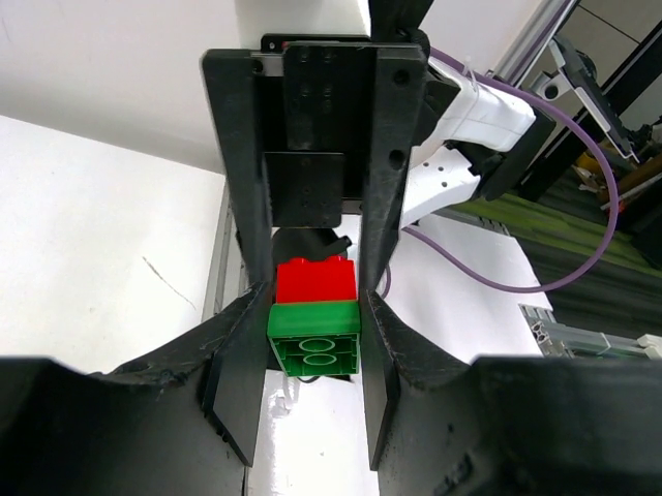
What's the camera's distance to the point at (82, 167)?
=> 0.575 m
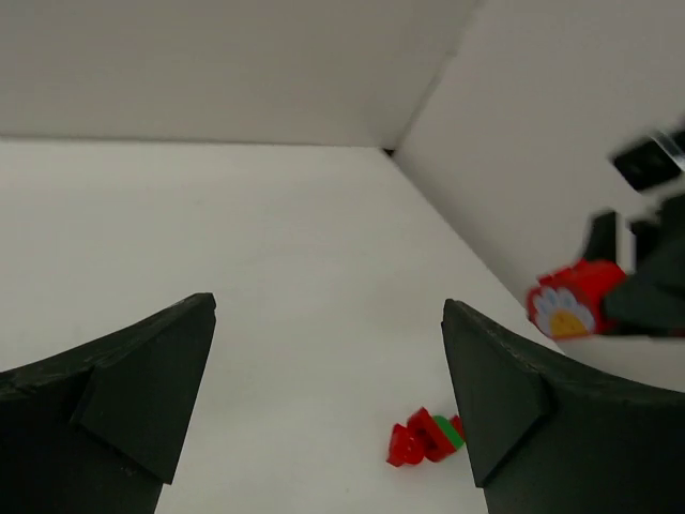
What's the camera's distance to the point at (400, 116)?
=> 0.984 m
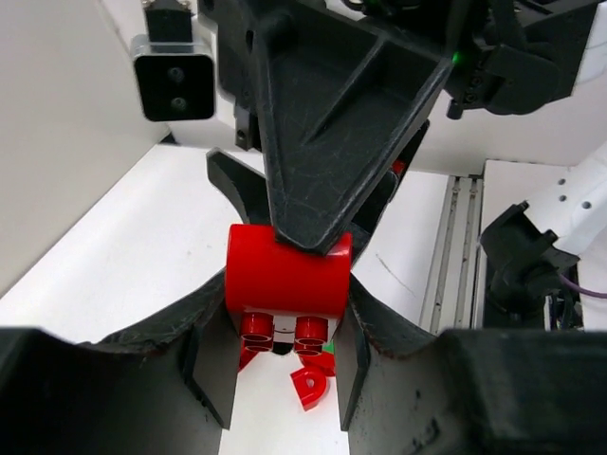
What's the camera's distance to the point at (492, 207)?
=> 0.603 m
